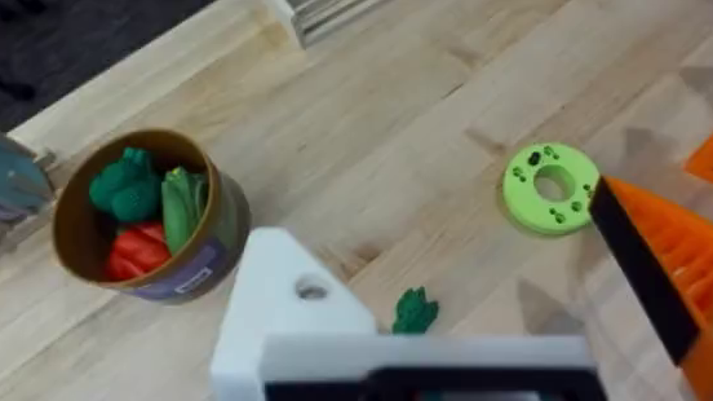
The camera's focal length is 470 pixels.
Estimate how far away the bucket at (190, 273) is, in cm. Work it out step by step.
Physical size ≈ 13.8 cm
Opposite edges: (132, 294), (176, 133)
Size in the image = √((176 - 132)² + (294 - 133)²) = 167 px
Distance = focal length · physical size / size in the image = 470 · 13.8 / 167 = 38.8 cm
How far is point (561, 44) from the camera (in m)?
0.524
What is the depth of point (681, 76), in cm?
48.9
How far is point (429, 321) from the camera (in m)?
0.399
